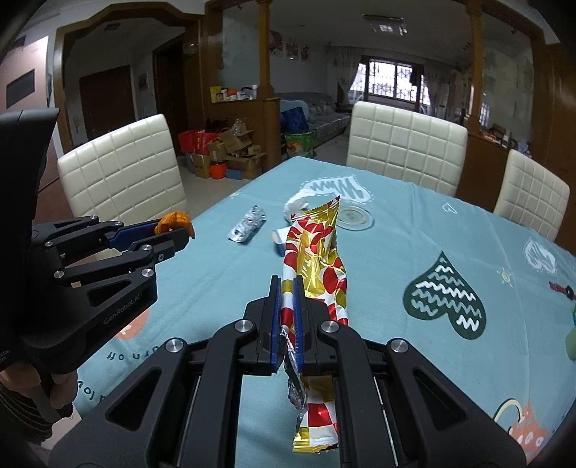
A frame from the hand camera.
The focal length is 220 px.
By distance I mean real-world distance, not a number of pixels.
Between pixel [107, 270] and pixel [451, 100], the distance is 5.532m.
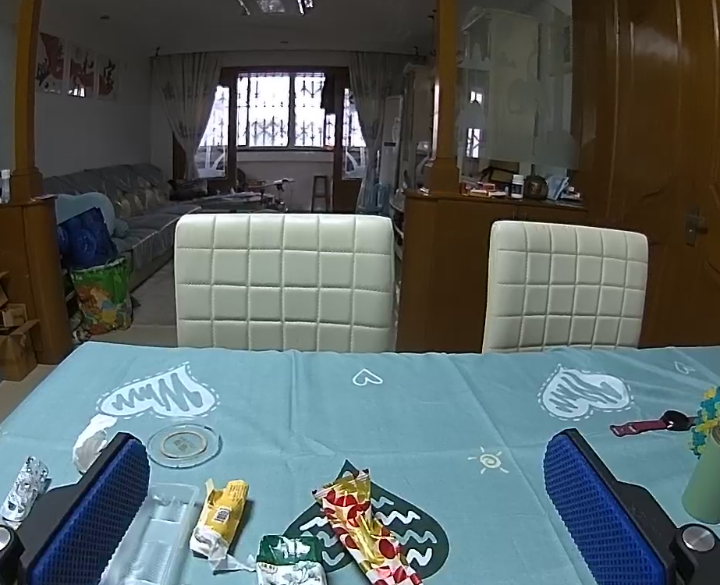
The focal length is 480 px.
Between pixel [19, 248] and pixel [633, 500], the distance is 2.546m.
